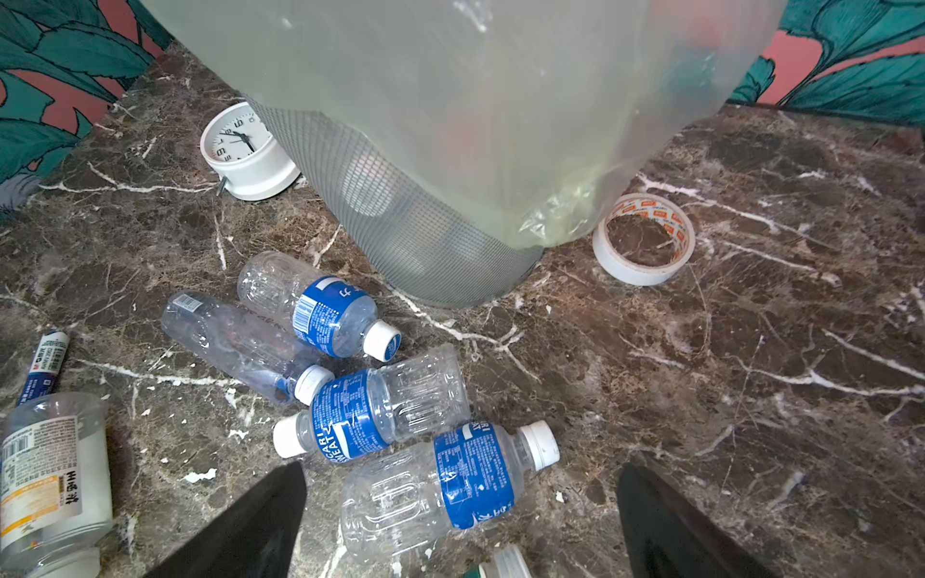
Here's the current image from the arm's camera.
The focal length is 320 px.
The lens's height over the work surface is 31.5 centimeters.
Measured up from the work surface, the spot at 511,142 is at 22.3 centimeters.
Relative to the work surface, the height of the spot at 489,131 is 22.9 centimeters.
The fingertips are 20.9 centimeters off the work surface.
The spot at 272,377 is 5.1 centimeters above the work surface.
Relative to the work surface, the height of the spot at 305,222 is 0.0 centimeters.
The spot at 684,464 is 0.0 centimeters above the work surface.
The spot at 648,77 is 23.5 centimeters above the work surface.
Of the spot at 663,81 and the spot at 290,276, the spot at 663,81 is higher.
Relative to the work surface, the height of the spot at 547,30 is 25.6 centimeters.
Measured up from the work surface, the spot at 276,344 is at 4.9 centimeters.
